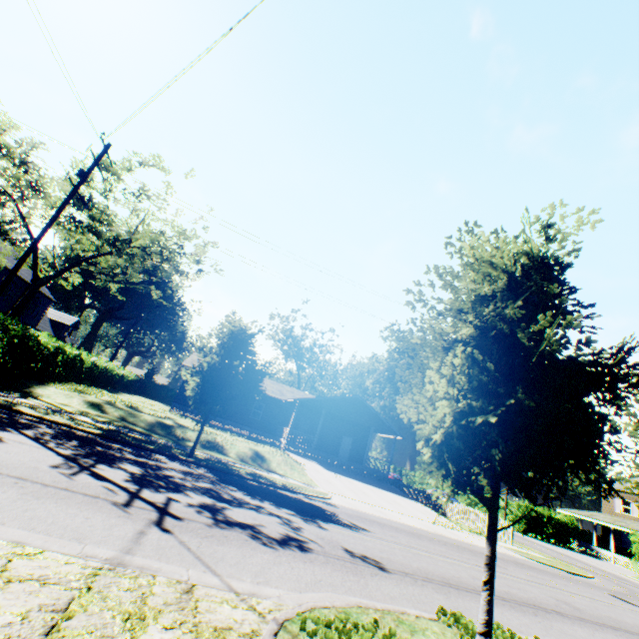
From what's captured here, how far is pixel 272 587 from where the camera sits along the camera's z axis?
15.1 ft

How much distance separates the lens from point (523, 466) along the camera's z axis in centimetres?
472

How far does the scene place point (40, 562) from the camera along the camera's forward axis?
11.3ft

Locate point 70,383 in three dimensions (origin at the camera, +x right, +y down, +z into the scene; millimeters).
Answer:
(-16641, 4302, 21344)

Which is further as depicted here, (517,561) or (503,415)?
(517,561)

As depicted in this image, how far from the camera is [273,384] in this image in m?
35.7

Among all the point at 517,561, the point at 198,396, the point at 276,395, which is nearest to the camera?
the point at 198,396

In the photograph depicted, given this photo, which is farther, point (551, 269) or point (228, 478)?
point (228, 478)

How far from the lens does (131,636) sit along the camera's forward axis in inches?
111

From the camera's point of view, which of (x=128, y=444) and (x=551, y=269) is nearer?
(x=551, y=269)

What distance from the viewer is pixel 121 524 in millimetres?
5035

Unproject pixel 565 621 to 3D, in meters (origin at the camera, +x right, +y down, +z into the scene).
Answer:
(6.02, 7.39, 7.82)

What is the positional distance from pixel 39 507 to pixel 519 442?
7.17 metres

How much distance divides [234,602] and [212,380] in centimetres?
1051

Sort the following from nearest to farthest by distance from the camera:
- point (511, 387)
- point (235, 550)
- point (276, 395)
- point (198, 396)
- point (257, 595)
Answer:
point (257, 595)
point (511, 387)
point (235, 550)
point (198, 396)
point (276, 395)

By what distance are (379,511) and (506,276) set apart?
14.1m

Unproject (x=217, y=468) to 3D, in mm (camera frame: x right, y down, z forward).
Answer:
(-4031, 5880, 12586)

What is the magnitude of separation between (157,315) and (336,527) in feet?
246

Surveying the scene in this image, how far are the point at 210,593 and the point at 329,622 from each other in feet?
4.97

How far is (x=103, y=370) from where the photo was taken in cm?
3222

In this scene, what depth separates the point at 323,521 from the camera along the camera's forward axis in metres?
9.86

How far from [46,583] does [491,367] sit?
5.67m

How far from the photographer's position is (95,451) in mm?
9172
